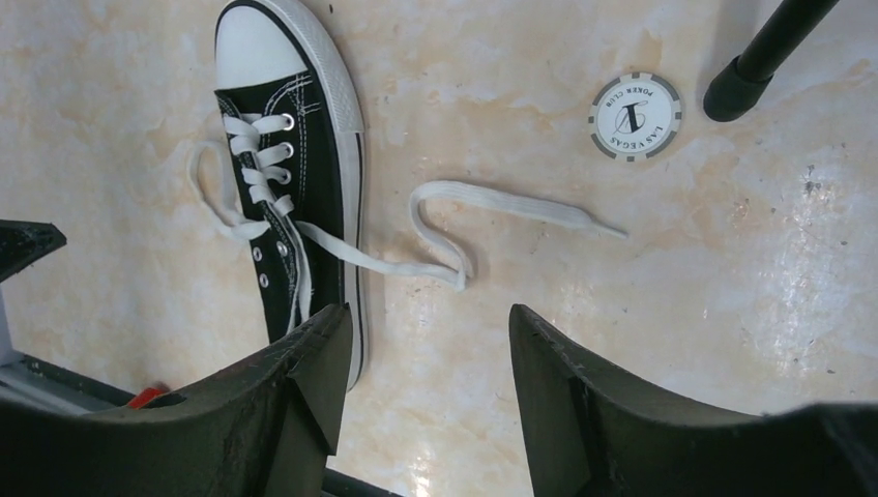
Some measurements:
If someone pokes the left side of the shoe at (285, 87) from the camera's perspective, does it slide farther or closer with respect to the round grey-and-white token at (635, 116)?
Answer:
closer
If this photo were flipped top-to-bottom, on which side would the round grey-and-white token at (635, 116) appear, left or right?
Answer:
right
